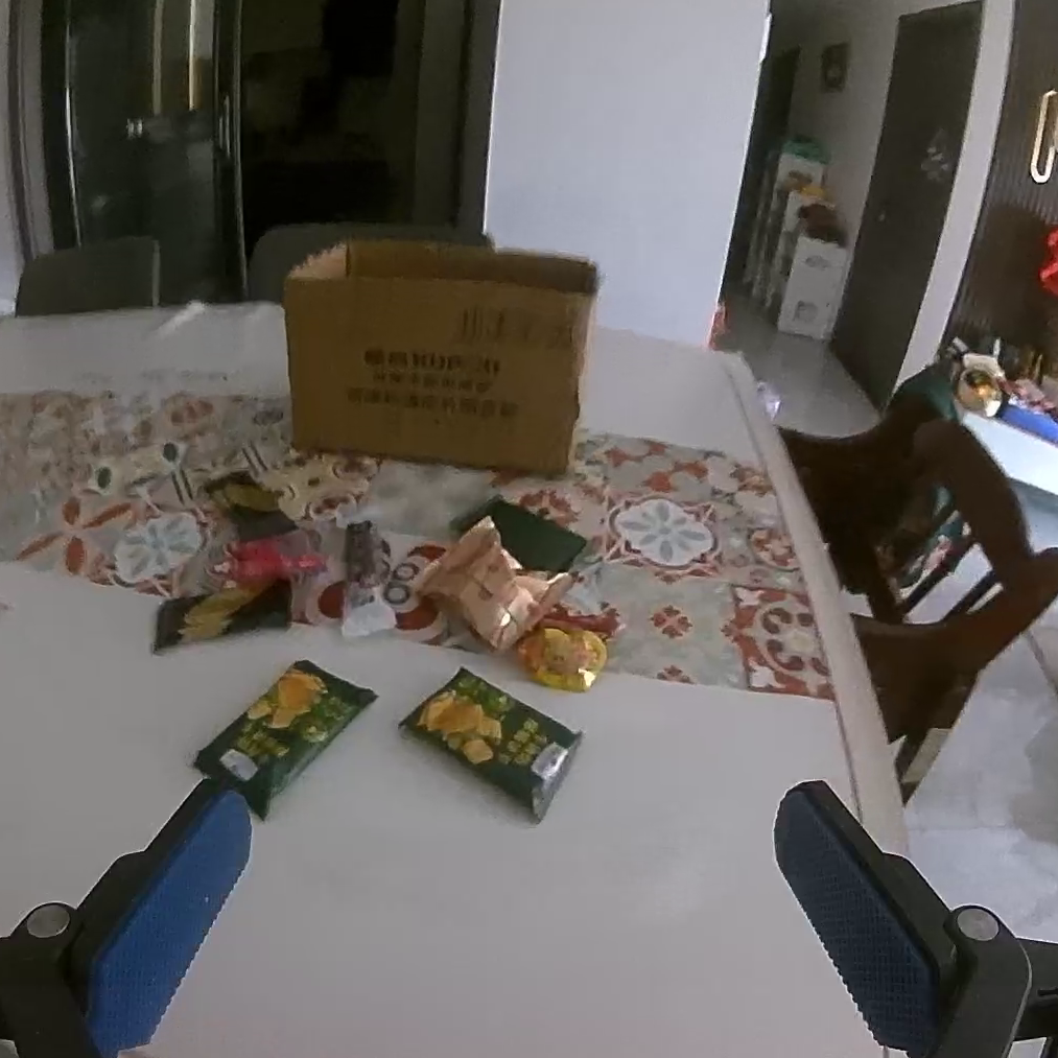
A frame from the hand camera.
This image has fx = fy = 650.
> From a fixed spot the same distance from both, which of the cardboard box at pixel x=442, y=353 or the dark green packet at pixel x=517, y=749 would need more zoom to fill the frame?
The dark green packet.
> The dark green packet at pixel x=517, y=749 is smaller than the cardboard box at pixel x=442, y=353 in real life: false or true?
True.
